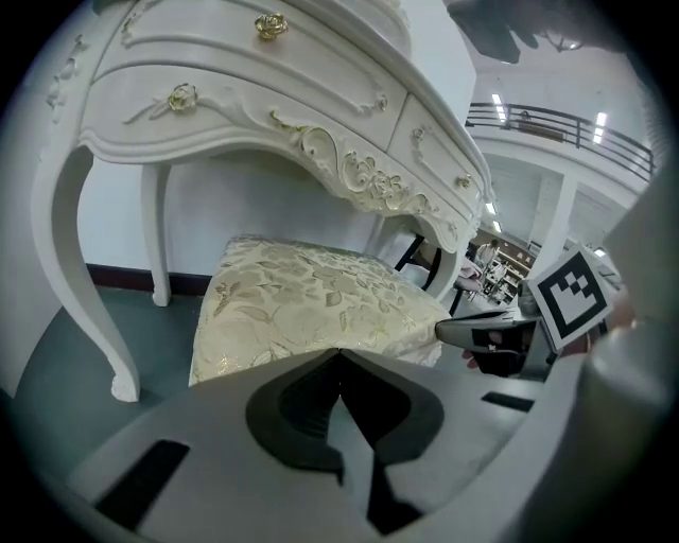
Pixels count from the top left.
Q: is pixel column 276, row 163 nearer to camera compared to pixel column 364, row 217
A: yes
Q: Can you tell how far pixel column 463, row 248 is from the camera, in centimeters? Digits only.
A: 46.3
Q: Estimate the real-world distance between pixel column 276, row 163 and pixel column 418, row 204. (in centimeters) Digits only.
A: 47.3
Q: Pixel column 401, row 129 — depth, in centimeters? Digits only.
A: 19.0
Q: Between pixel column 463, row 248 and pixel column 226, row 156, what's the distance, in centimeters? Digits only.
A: 83.2
